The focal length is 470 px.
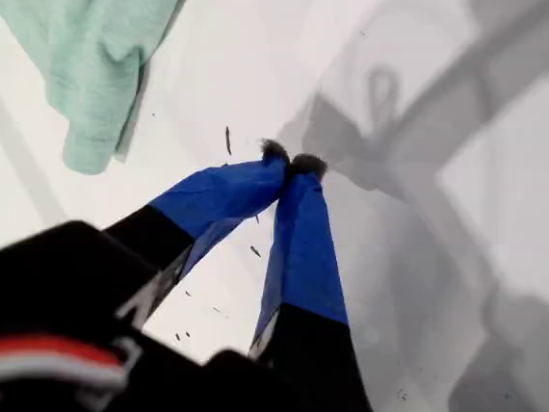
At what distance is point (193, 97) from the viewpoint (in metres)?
0.20

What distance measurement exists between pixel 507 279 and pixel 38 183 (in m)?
0.30

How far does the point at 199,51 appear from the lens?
0.646 feet

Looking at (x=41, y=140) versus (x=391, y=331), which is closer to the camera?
(x=391, y=331)

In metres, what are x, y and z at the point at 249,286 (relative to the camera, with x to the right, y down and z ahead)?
(-0.011, 0.035, 0.205)

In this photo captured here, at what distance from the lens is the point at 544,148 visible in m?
0.12

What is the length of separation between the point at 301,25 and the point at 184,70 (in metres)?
0.06

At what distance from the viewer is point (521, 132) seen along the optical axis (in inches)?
4.93

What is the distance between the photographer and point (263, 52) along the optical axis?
176 mm

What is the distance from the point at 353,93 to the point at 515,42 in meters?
0.05

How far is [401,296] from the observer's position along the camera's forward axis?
0.16 metres

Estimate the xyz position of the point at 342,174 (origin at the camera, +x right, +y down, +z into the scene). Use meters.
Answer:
(0.024, -0.011, 0.166)

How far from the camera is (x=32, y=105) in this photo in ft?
1.02

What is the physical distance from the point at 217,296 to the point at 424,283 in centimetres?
10.3

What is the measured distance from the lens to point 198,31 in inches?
7.68

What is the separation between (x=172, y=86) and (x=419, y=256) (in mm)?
130

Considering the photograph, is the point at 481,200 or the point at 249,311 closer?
the point at 481,200

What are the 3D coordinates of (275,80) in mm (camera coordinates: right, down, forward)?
(1, -46, 175)

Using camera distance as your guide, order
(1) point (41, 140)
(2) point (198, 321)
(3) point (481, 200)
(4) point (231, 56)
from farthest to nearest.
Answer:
(1) point (41, 140) → (2) point (198, 321) → (4) point (231, 56) → (3) point (481, 200)

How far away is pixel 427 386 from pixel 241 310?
86 millimetres

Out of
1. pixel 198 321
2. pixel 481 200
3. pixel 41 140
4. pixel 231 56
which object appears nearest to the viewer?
pixel 481 200

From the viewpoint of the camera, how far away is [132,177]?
24.7 cm
